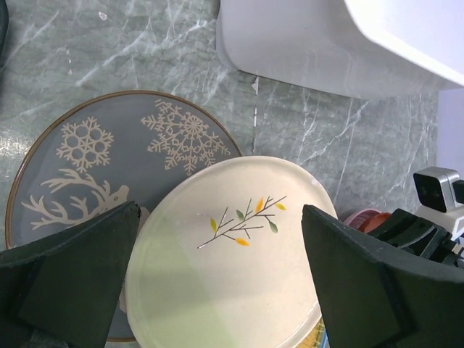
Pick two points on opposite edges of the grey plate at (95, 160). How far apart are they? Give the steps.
True size ≈ 18.4 cm
Opposite edges: (14, 179), (230, 137)
Apparent size = √((230 - 14)² + (179 - 137)²) = 220 px
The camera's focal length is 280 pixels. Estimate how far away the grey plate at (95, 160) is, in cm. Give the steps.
Depth = focal length × true size / apparent size = 280 × 18.4 / 220 = 23.4 cm
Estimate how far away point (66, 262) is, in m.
0.085
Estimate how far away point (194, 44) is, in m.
0.296
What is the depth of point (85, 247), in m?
0.096
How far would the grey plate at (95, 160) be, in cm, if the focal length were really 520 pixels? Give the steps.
Depth = focal length × true size / apparent size = 520 × 18.4 / 220 = 43.5 cm
